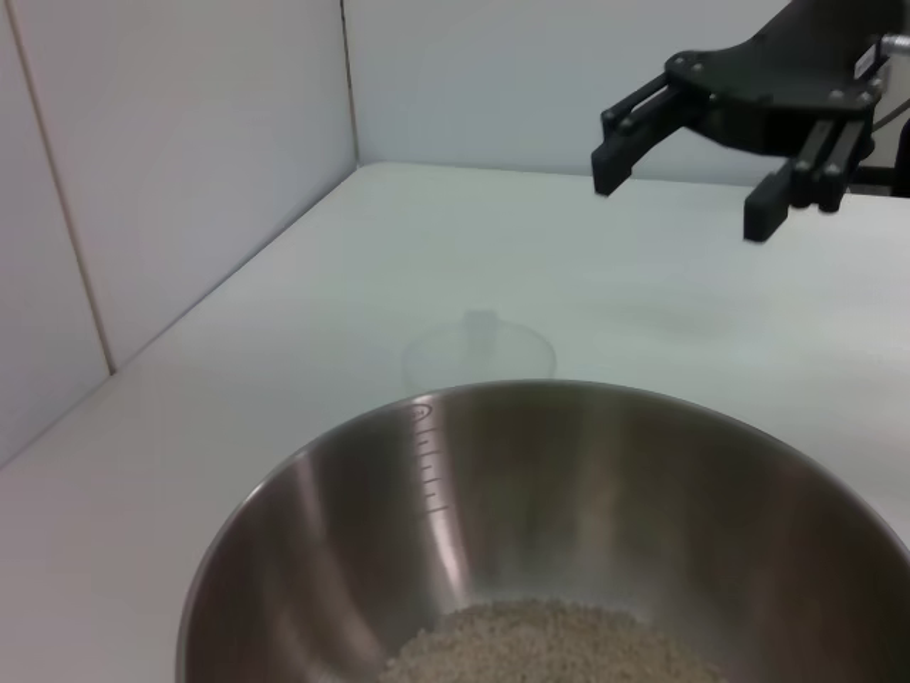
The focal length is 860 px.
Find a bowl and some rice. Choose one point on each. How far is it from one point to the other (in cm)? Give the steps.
Bowl: pixel (469, 525), depth ≈ 36.5 cm
Rice: pixel (556, 648), depth ≈ 34.8 cm
Difference in the image plane ≈ 5.6 cm
Depth difference = 36.5 - 34.8 = 1.7 cm
Distance = sqrt(difference in the image plane^2 + depth difference^2) = sqrt(5.6^2 + 1.7^2) = 5.9 cm
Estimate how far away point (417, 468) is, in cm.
35.3
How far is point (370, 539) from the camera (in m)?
0.343
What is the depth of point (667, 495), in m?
0.353
